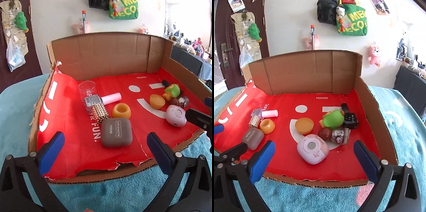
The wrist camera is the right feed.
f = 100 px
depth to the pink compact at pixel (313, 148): 144 millimetres
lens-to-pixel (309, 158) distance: 136 millimetres
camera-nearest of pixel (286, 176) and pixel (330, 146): pixel (286, 176)
